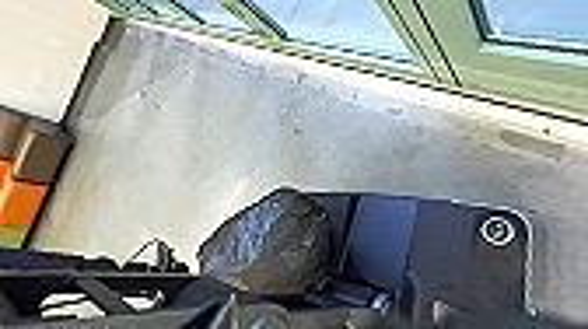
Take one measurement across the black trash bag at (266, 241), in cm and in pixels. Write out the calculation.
Physical span: about 28.5 cm
Opposite edges: (208, 241), (327, 241)
Span in the image = 327 - 208 = 119 px
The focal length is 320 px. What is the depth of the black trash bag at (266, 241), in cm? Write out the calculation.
Distance = focal length * physical span / span in the image = 320 * 28.5 / 119 = 76.6 cm
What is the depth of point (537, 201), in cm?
80.2
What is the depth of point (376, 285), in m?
0.802
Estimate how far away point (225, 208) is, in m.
1.570
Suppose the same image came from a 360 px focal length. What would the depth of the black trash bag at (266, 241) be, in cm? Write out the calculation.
Distance = focal length * physical span / span in the image = 360 * 28.5 / 119 = 86.2 cm
